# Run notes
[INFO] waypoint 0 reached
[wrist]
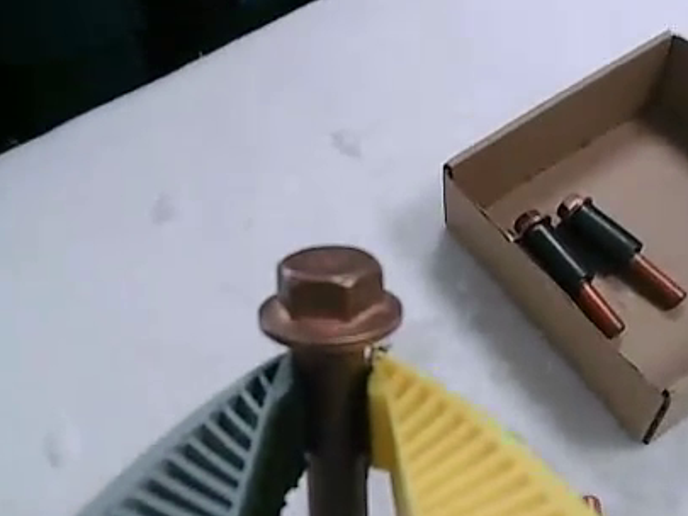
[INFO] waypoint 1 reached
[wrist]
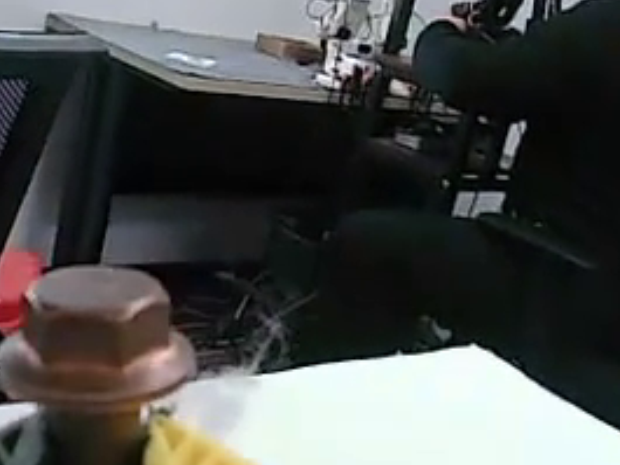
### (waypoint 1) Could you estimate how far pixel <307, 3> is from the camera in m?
2.719

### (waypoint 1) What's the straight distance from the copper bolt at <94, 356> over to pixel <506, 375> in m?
0.714

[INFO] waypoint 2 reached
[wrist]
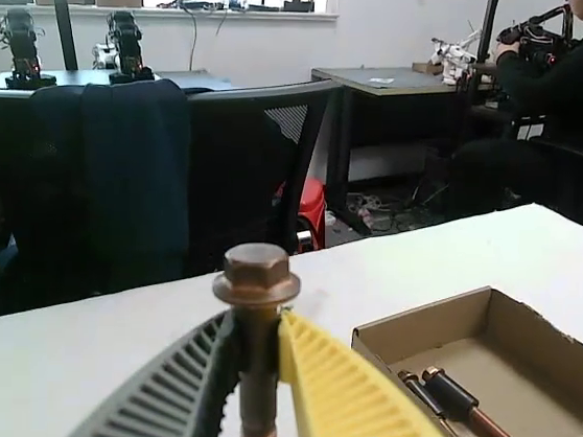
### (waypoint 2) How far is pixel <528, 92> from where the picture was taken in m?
1.635

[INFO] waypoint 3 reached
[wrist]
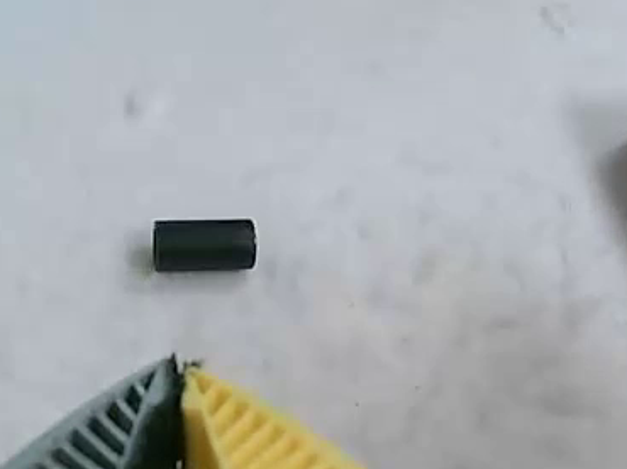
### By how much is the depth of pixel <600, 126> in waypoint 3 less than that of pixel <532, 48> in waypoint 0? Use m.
0.127

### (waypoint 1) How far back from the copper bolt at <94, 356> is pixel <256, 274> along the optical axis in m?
2.860

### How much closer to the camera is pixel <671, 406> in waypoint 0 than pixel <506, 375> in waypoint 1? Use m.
0.492

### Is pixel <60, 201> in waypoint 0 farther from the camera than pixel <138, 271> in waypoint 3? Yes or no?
Yes.

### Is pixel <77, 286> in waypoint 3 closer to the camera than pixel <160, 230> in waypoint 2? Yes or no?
Yes.

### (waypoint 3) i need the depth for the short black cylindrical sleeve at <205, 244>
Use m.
0.266

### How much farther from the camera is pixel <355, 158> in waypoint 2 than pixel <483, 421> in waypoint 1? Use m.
1.948

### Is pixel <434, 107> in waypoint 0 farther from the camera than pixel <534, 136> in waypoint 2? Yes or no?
No.

